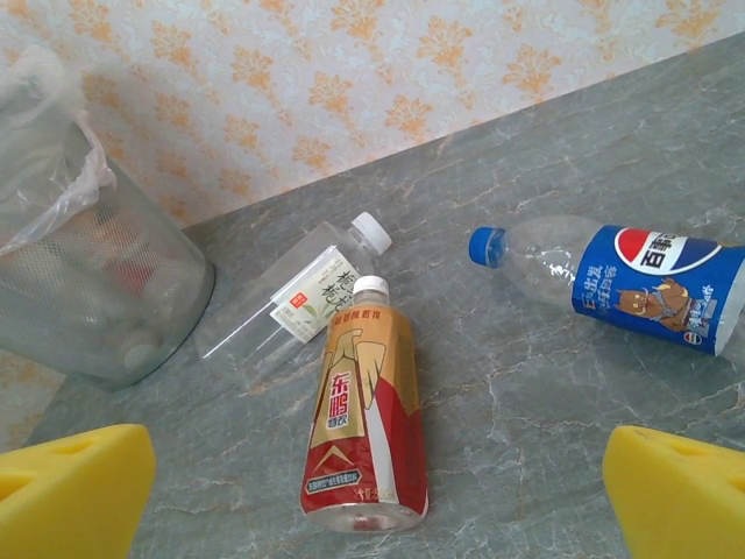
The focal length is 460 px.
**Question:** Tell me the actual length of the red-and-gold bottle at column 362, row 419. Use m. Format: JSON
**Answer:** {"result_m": 0.184}

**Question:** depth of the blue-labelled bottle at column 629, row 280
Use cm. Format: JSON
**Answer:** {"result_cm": 25.6}

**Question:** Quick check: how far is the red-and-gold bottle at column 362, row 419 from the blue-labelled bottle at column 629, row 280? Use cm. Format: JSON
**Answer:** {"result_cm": 17.3}

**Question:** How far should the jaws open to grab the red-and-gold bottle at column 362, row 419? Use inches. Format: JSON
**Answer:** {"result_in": 2.7}

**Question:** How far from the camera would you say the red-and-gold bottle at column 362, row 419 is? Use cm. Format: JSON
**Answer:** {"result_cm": 27.0}

